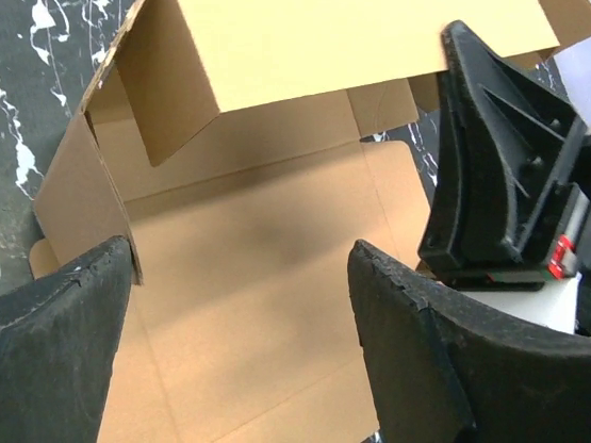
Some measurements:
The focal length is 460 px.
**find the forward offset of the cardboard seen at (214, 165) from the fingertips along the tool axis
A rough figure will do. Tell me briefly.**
17 cm or so.

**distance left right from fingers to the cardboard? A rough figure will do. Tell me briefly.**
2 cm left to line up with the cardboard.

